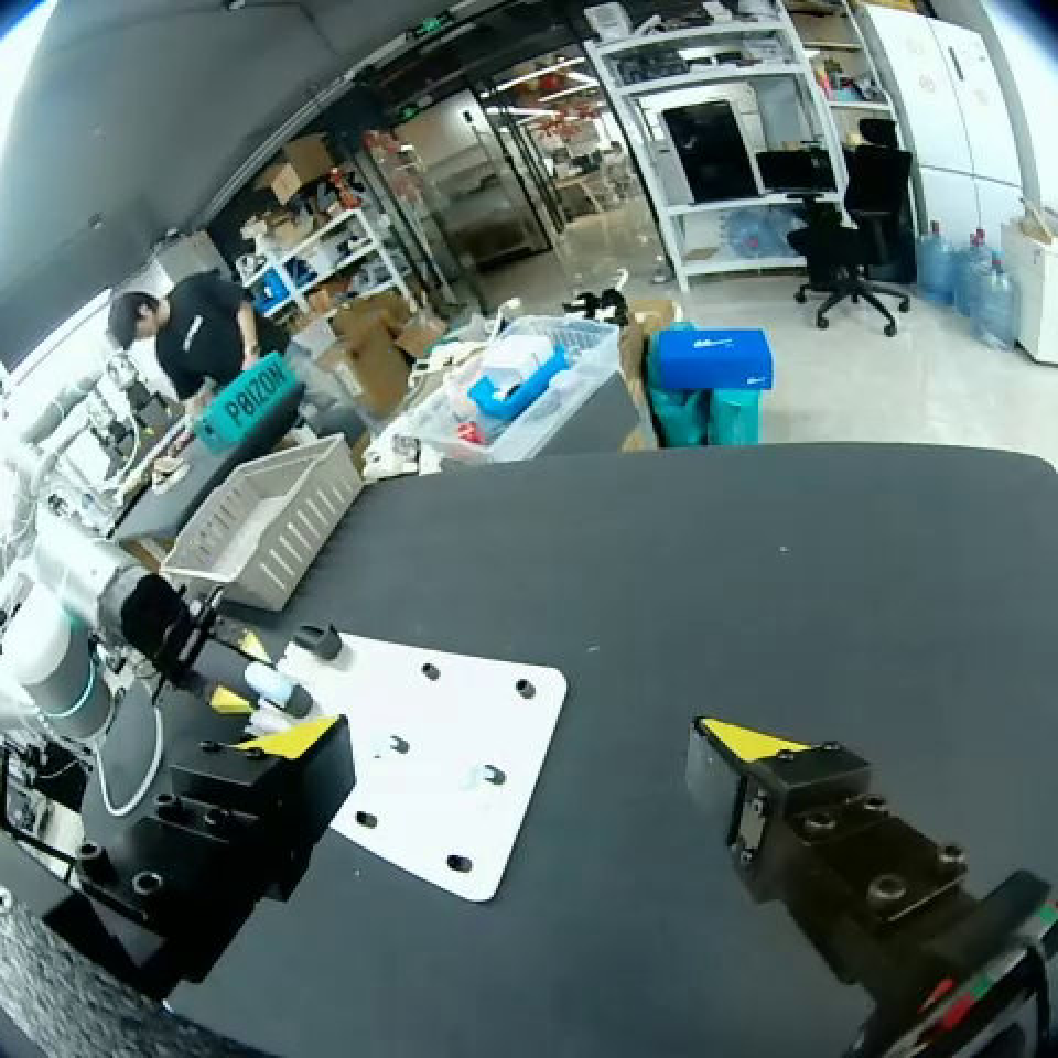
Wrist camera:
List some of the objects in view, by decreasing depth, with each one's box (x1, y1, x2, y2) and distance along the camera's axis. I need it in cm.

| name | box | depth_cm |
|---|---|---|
| cardboard box | [397, 309, 447, 359] | 288.7 |
| cardboard box | [331, 291, 410, 337] | 274.6 |
| cardboard box | [317, 311, 410, 417] | 266.9 |
| white metal shelf | [683, 251, 805, 276] | 233.6 |
| teal box | [194, 353, 298, 452] | 131.0 |
| clear plastic bin | [397, 315, 619, 463] | 71.5 |
| gray plastic crate | [163, 436, 361, 611] | 67.4 |
| white plate with holes | [278, 630, 566, 902] | 28.7 |

